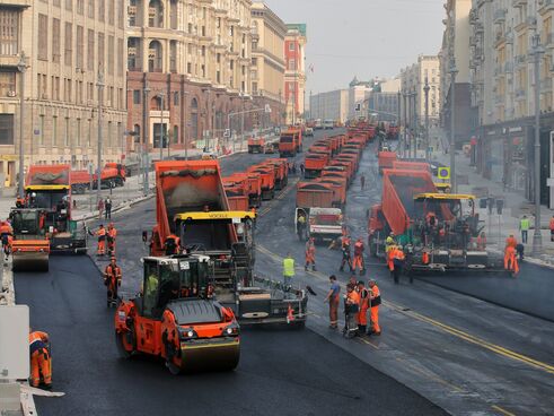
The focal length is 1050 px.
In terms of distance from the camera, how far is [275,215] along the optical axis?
67663 millimetres

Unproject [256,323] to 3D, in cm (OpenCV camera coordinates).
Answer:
(-54, 308, 2803)

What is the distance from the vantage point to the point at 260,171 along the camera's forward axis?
7621cm

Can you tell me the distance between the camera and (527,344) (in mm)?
26355

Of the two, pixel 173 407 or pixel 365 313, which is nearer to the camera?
pixel 173 407

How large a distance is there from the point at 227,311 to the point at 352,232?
129 ft

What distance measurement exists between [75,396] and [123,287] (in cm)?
1731

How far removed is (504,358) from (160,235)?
1599 centimetres

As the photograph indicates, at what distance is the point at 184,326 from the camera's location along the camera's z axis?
21.4 metres

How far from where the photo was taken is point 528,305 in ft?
109

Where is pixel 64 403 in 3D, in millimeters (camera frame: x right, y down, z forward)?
(-4017, 3688, 20095)

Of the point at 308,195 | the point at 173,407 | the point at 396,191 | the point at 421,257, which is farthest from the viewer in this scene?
the point at 308,195

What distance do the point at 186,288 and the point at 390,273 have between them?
19616 millimetres

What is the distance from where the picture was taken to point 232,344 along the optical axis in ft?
71.1

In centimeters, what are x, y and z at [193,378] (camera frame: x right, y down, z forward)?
(-173, 352, 2193)

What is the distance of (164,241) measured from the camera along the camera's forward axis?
119 ft

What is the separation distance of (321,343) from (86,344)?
5.90m

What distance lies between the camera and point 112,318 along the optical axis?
102 feet

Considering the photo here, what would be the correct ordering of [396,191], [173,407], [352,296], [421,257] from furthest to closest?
[396,191], [421,257], [352,296], [173,407]

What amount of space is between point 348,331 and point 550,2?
5777cm

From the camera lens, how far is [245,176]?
226 feet

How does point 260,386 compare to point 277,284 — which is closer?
point 260,386

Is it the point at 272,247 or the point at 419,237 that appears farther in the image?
the point at 272,247
